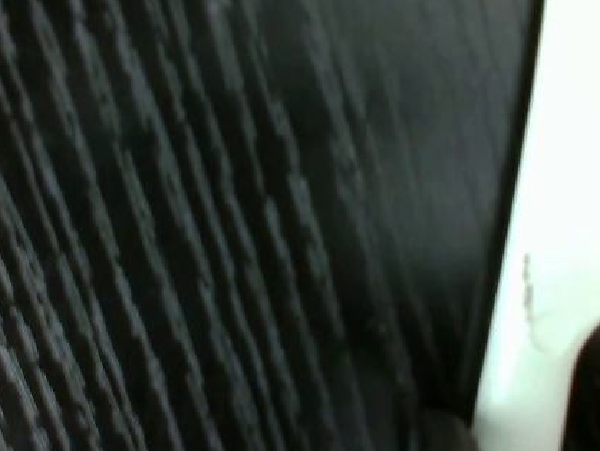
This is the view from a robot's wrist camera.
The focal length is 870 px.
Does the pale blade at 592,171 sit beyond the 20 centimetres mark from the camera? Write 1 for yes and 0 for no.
0
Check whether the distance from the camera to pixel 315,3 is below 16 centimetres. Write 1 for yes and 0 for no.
1
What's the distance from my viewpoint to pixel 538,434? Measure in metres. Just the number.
0.122
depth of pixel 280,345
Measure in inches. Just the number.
4.5
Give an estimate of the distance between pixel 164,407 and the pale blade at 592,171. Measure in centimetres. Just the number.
6.5
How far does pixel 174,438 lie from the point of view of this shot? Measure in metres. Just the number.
0.115
